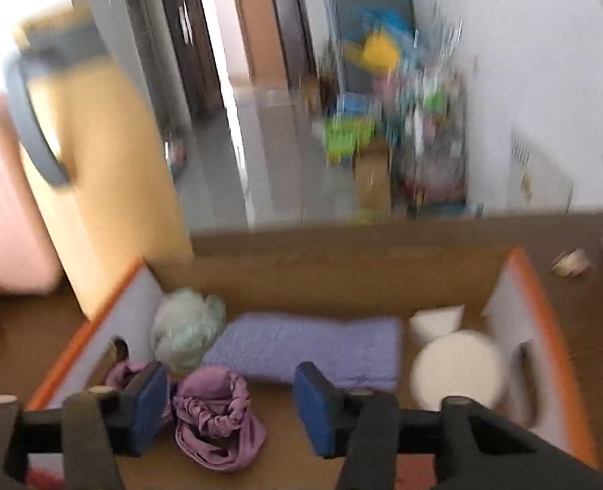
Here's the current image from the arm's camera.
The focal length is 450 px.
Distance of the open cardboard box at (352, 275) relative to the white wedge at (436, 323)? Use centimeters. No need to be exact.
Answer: 8
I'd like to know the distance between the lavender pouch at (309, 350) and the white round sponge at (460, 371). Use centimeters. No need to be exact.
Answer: 11
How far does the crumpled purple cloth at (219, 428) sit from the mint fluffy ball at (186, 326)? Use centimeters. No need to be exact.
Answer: 10
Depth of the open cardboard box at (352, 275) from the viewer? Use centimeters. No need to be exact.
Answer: 37
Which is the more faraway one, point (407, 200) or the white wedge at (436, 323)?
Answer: point (407, 200)
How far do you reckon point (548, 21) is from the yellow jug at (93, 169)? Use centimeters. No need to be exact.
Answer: 113
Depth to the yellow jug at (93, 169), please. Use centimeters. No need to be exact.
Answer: 35
